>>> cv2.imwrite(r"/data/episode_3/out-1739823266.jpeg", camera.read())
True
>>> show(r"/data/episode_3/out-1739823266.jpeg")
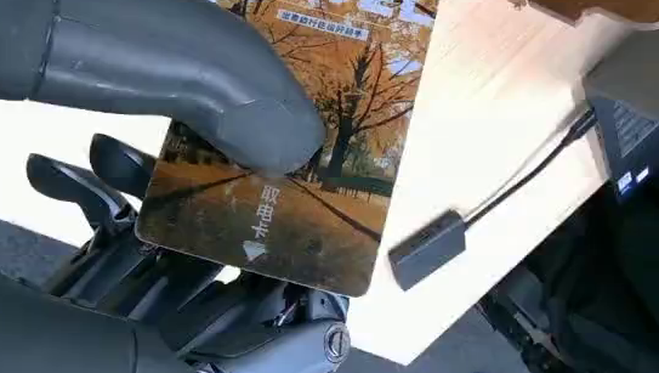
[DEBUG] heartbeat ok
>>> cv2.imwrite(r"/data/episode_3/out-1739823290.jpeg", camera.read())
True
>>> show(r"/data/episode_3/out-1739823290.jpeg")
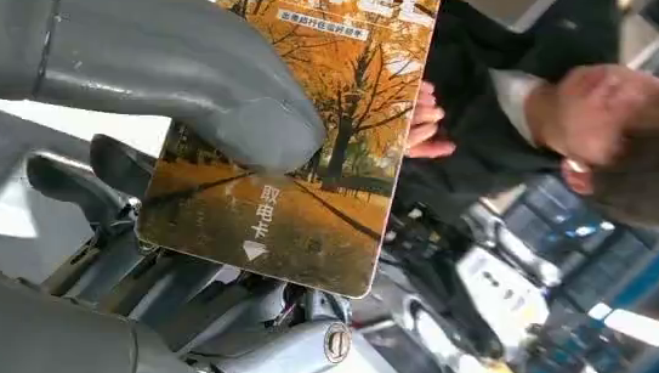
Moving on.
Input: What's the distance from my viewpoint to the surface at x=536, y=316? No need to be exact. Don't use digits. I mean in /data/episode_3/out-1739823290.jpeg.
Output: One hundred ninety-three centimetres.
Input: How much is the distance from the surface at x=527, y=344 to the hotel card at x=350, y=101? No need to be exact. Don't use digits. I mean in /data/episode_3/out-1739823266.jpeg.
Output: Two hundred ten centimetres.
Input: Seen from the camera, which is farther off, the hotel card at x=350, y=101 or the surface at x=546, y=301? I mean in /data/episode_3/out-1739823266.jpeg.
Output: The surface at x=546, y=301.
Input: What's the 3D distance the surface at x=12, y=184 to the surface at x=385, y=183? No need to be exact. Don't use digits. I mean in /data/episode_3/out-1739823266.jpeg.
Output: Twenty-two centimetres.
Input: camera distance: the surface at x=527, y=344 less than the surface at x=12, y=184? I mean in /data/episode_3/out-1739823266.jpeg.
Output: Nope.
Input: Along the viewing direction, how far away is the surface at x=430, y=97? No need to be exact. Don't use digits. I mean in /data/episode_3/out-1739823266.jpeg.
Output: Thirty-five centimetres.
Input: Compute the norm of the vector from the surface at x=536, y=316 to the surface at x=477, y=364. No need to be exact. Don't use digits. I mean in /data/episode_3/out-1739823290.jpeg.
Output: Twenty-nine centimetres.
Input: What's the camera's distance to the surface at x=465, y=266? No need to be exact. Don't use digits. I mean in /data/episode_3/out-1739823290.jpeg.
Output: One hundred ninety-eight centimetres.
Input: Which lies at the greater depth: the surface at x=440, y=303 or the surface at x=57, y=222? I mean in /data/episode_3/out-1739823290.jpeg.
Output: The surface at x=440, y=303.
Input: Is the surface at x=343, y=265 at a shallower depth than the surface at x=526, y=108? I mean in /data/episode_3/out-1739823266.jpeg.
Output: Yep.
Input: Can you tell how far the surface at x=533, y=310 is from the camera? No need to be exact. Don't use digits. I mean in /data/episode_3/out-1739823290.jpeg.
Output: One hundred ninety-three centimetres.
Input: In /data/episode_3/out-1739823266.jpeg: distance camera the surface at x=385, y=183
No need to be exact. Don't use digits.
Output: Thirteen centimetres.
